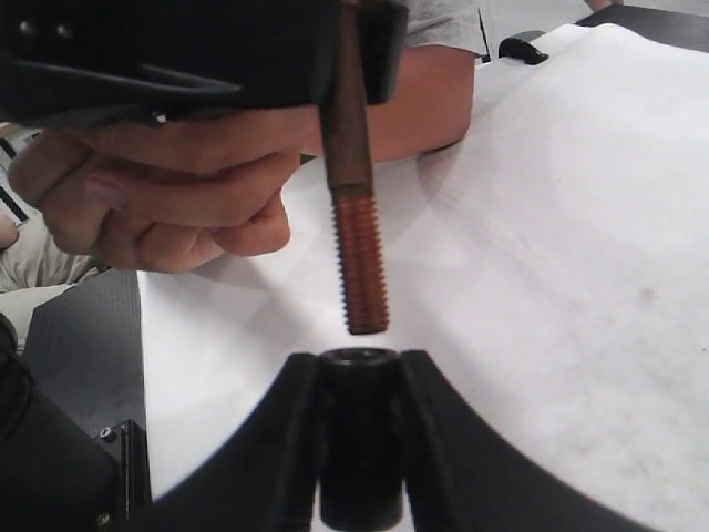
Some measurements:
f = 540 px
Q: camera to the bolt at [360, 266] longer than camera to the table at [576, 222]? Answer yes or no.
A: No.
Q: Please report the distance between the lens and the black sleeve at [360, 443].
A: Around 0.106 m.
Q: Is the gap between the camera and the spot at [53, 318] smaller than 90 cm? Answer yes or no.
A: Yes.
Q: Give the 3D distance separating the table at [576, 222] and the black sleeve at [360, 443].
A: Around 0.348 m.
